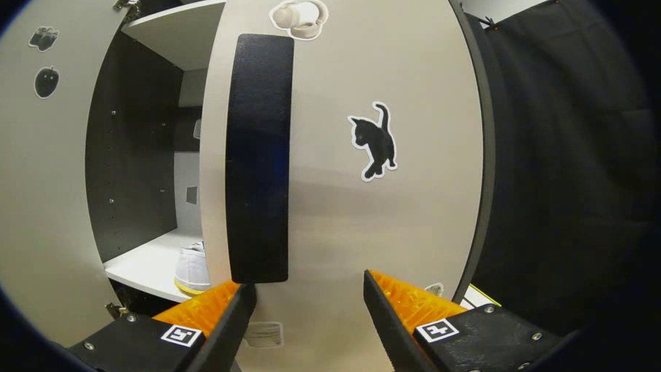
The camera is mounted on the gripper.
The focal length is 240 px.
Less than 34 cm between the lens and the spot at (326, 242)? Yes.
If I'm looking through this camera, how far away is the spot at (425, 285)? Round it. 20 cm, roughly.
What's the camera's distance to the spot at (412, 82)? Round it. Depth: 17 cm.
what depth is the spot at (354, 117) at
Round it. It's roughly 16 cm from the lens.
